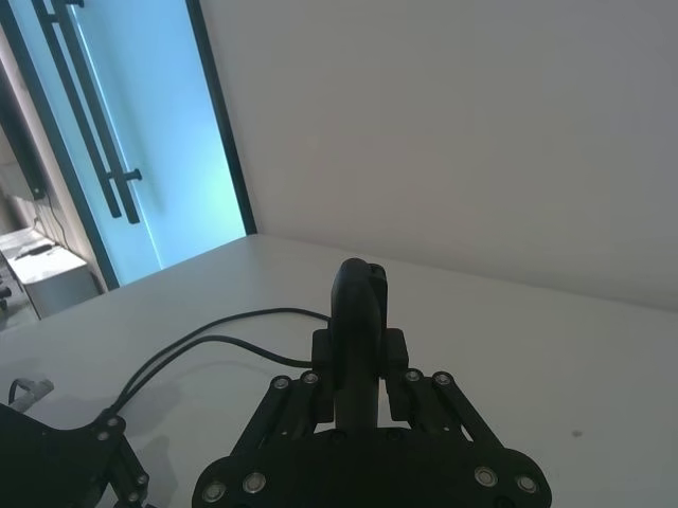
Question: Tell me by how much the point at (177,270) is farther from the camera than the point at (638,465).
Answer: Approximately 1.5 feet.

Question: dist the point at (76,294) to the point at (177,270)?
Answer: Approximately 6.1 feet.

Question: When you look at this picture and think about how far things are from the camera, which would you say is nearer, the point at (143,274) or the point at (76,294)?
Answer: The point at (143,274).

Question: Say the depth of the point at (612,127).
Answer: Approximately 1.1 feet.

Question: The point at (125,259) — depth?
Answer: Approximately 5.8 feet.

Question: Give me the range from the camera to the point at (18,234).
Answer: Approximately 10.6 feet.

Question: How far is the point at (125,259) located from the point at (638,465)?
Answer: Approximately 6.1 feet.

